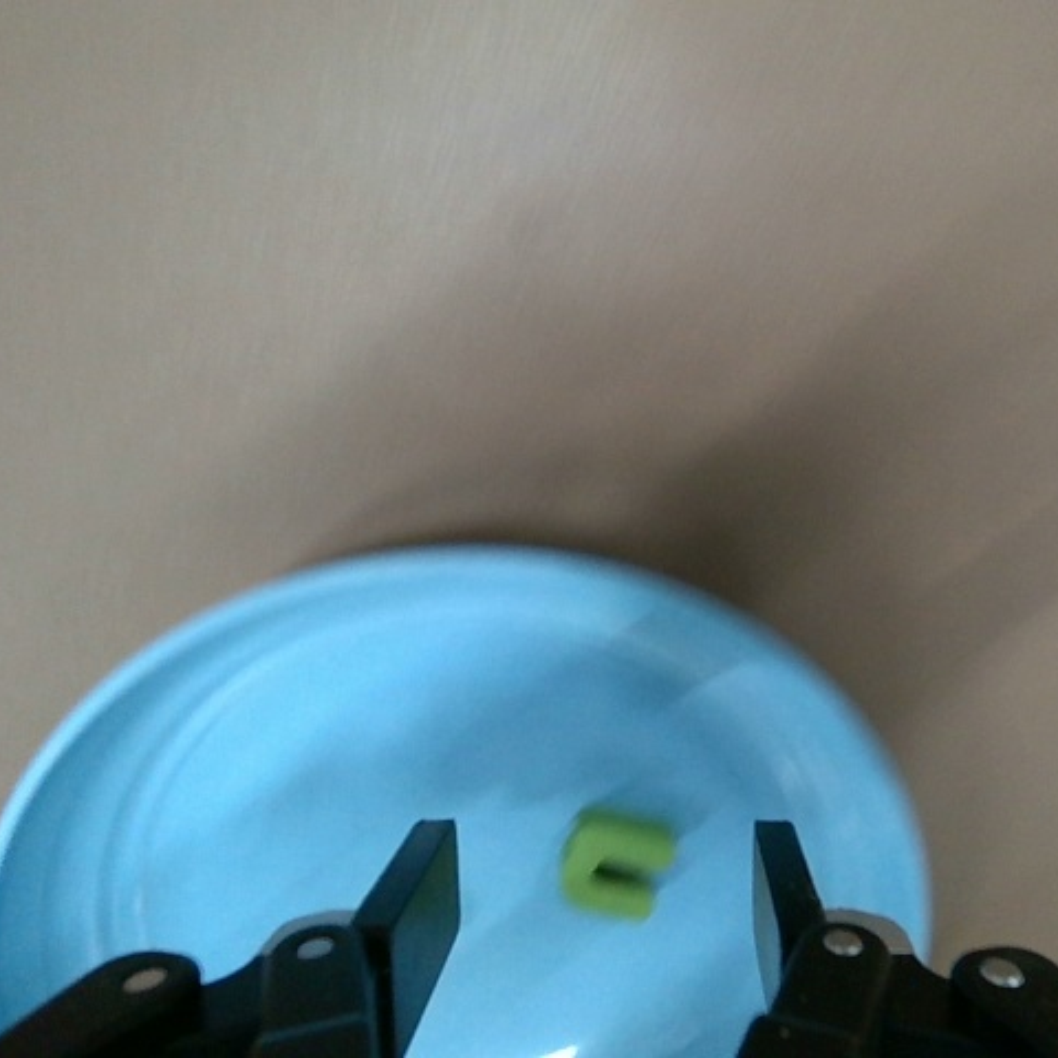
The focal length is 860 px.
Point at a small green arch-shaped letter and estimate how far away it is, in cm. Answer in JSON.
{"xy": [611, 860], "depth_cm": 19.5}
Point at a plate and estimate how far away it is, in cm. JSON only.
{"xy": [210, 730], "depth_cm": 17.7}
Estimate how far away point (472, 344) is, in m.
0.170
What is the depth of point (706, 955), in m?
0.207
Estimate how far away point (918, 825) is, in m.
0.215
